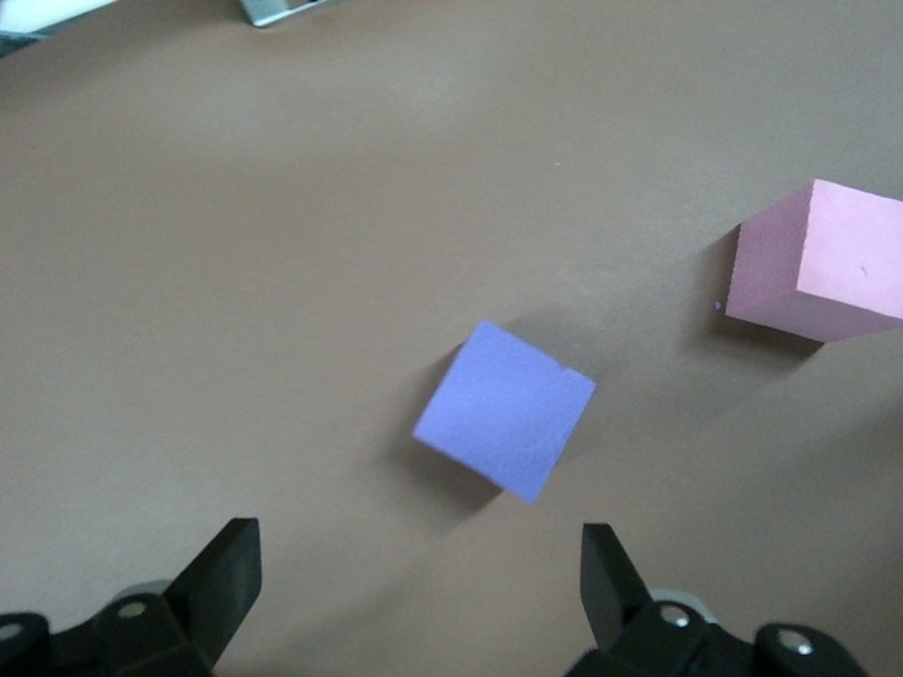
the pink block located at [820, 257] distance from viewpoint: 0.259 m.
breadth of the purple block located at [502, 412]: 0.060 m.
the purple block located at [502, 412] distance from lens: 0.236 m.
